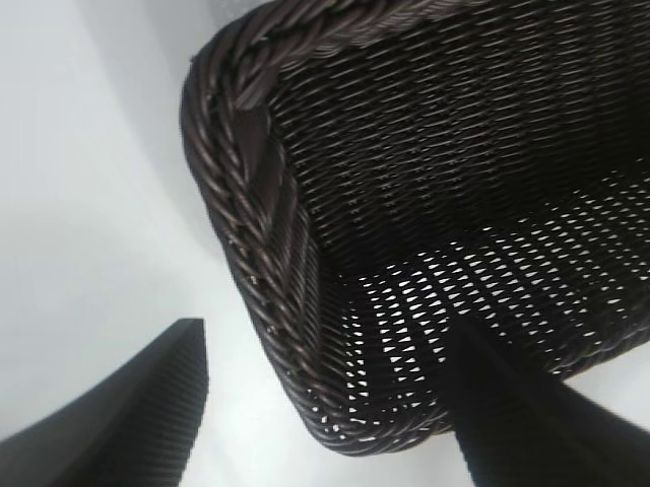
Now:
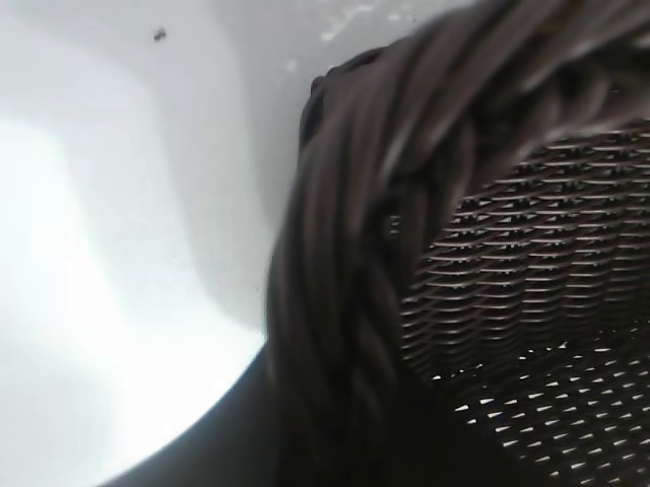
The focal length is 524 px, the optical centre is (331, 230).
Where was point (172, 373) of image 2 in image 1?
[225, 273]
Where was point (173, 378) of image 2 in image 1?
[226, 277]
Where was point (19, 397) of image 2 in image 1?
[135, 290]
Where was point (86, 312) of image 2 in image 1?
[170, 232]
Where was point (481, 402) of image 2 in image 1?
[438, 281]
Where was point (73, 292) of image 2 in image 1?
[161, 219]
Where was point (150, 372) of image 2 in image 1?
[212, 273]
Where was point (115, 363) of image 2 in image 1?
[189, 266]
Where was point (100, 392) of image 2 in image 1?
[182, 287]
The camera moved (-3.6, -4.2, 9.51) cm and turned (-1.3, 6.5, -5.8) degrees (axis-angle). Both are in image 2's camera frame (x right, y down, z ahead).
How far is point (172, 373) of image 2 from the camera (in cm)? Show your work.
Same point in image 1: (225, 273)
Lens distortion: small
With the camera's turn undone = (225, 273) rotated by (1.3, -6.5, 5.8) degrees = (158, 248)
Disparity in y = 248 - 373 = -125 px
Pixels from centre = 248 - 230 = 18 px
Depth = (focal length × move down - pixels from centre × move ahead) / disparity = (524 × (-4.2) - 18 × 9.51) / (-125) = (-2200.8 - 171.18) / (-125) = -2371.98 / (-125) = 19.0 cm
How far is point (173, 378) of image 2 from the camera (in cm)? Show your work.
Same point in image 1: (226, 277)
Lens distortion: small
With the camera's turn undone = (226, 277) rotated by (1.3, -6.5, 5.8) degrees = (159, 252)
Disparity in y = 252 - 378 = -126 px
Pixels from centre = 252 - 230 = 22 px
Depth = (focal length × move down - pixels from centre × move ahead) / disparity = (524 × (-4.2) - 22 × 9.51) / (-126) = (-2200.8 - 209.22) / (-126) = -2410.02 / (-126) = 19.1 cm
